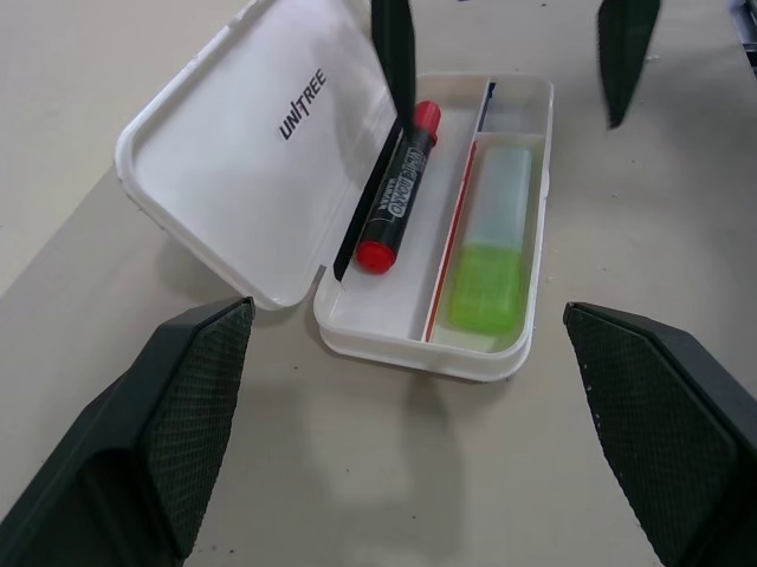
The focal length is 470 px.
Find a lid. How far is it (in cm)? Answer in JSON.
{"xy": [251, 156], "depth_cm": 18.5}
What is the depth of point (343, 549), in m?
0.149
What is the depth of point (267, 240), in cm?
18.3
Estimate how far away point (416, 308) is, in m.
0.200
